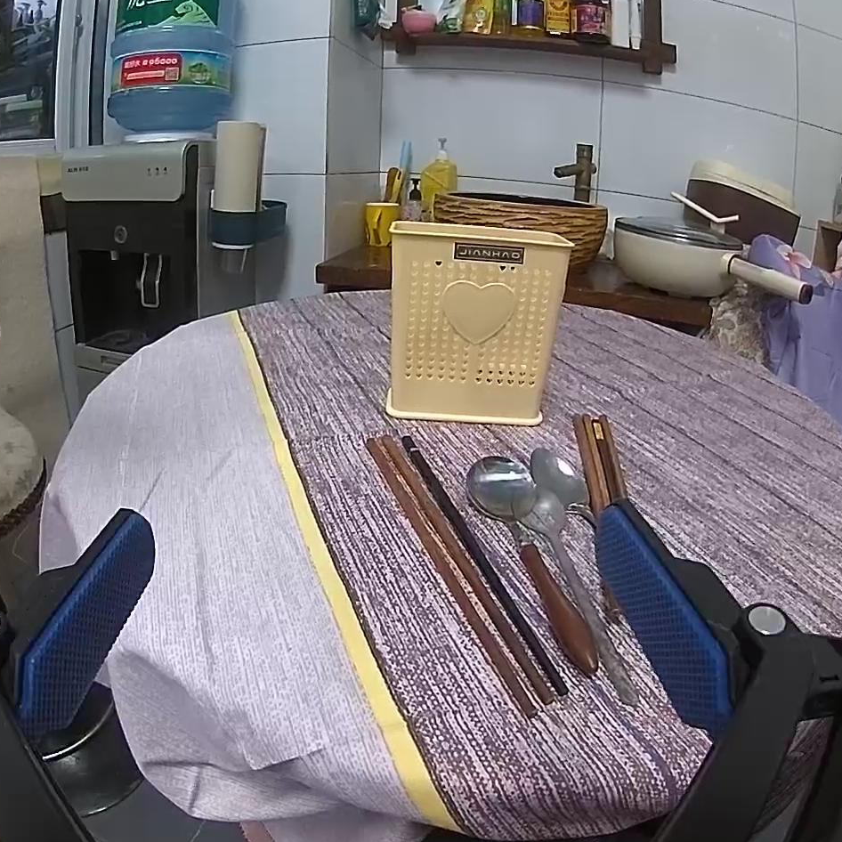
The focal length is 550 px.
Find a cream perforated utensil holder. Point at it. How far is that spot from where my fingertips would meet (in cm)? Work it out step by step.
Where the fingertips would meet: at (371, 494), depth ~ 13.1 cm
Cream perforated utensil holder: at (477, 298), depth ~ 41.1 cm
Forward = object depth - fingertip depth = 41.1 - 13.1 = 28.0 cm
Right of the fingertips ~ 8.0 cm
Down from the fingertips ~ -7.6 cm
Total distance = sqrt(forward**2 + right**2 + down**2) = sqrt(28.0**2 + 8.0**2 + (-7.6)**2) = 30.1 cm
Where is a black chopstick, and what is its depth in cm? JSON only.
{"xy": [408, 443], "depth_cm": 40.4}
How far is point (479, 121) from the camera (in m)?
1.335
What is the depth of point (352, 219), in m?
1.267
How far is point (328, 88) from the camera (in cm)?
103.7
